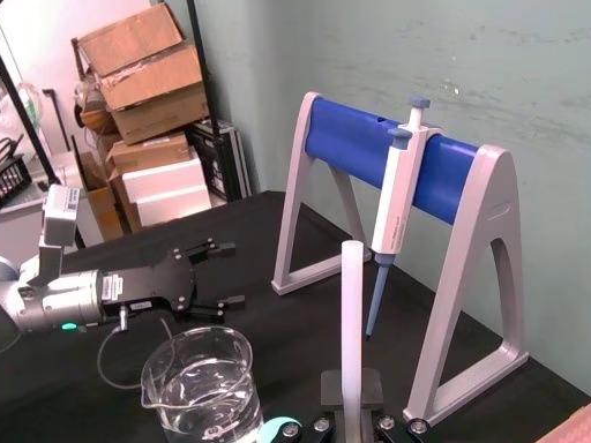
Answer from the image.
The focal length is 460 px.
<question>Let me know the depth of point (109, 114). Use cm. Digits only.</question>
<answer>204.6</answer>
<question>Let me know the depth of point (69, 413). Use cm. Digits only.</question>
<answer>51.1</answer>
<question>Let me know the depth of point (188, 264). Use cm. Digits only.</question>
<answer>52.1</answer>
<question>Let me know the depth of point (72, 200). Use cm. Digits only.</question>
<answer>39.8</answer>
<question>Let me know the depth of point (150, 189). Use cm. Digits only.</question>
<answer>180.2</answer>
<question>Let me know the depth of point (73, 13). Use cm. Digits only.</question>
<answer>222.9</answer>
